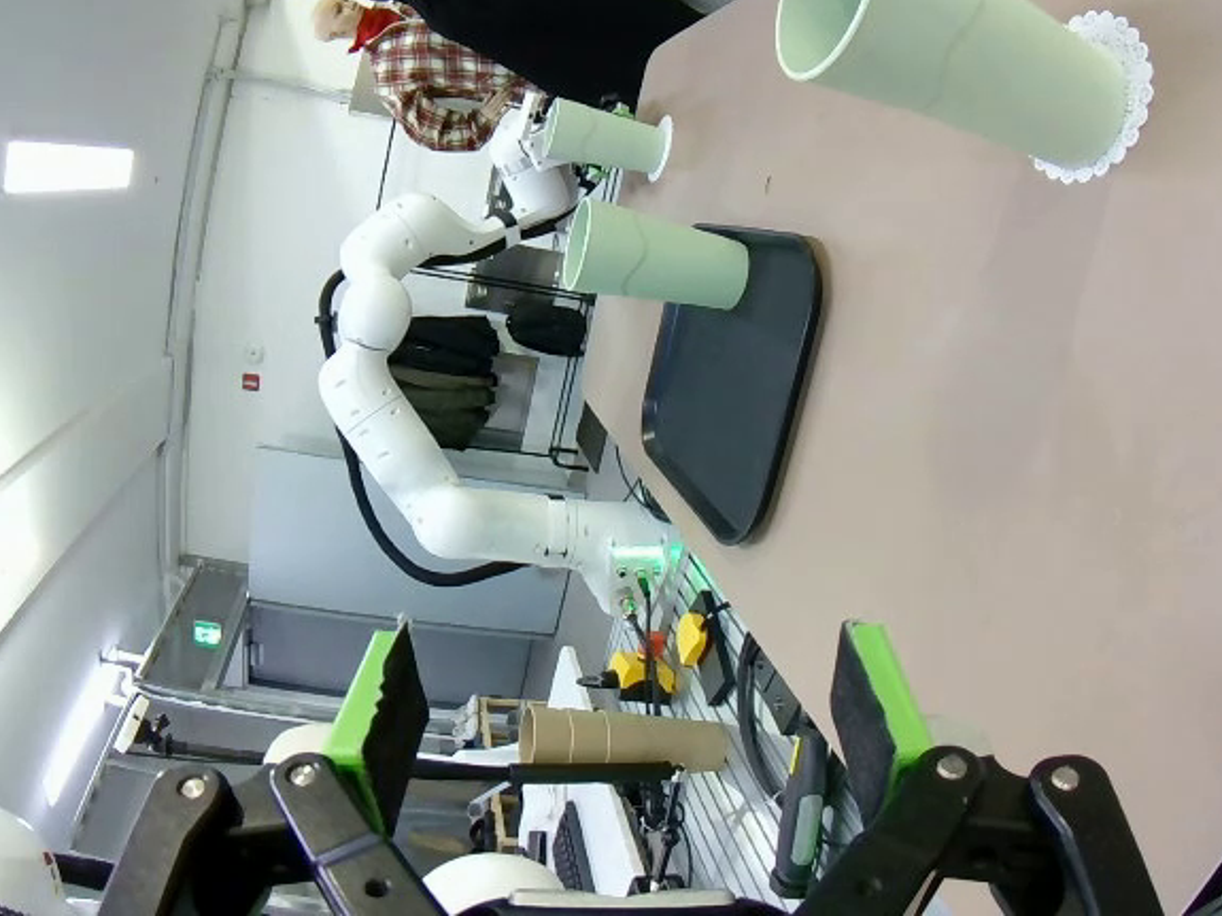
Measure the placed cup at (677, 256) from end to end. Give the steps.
Real span ≈ 16.6 cm
Edge pixels: (569, 243), (746, 265)
Span in the image = √((746 − 569)² + (265 − 243)²) = 178 px
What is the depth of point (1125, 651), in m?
0.27
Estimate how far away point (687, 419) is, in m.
0.79
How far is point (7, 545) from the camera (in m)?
2.35
